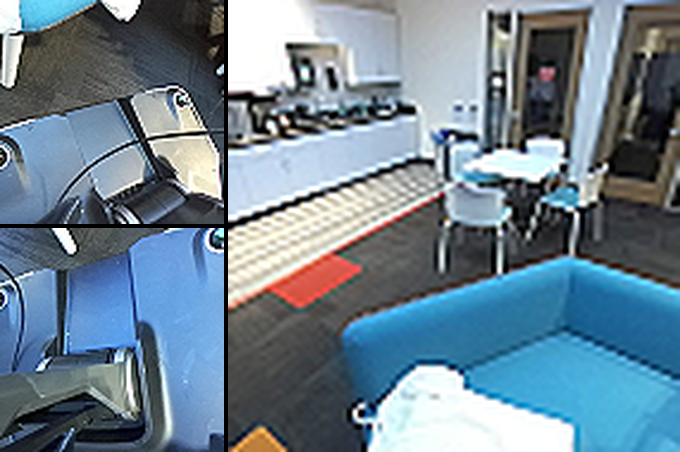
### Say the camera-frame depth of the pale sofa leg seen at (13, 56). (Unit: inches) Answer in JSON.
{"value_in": 24.8}

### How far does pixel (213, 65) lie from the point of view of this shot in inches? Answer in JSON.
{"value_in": 52.5}

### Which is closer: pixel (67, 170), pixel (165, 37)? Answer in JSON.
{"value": "pixel (67, 170)"}

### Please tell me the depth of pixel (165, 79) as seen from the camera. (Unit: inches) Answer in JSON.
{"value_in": 43.4}

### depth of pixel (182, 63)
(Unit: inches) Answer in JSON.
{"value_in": 47.0}

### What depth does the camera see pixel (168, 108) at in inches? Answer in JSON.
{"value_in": 26.3}

